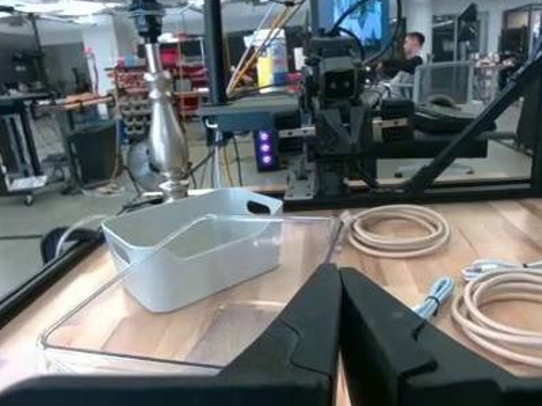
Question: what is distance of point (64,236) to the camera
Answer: 67.0 cm

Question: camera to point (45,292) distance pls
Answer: 56.1 cm

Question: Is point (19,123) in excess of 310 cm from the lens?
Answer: yes

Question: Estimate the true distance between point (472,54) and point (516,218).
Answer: 408.7 cm

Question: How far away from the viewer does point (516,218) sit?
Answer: 67.6 cm

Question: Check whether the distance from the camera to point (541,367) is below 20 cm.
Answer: no

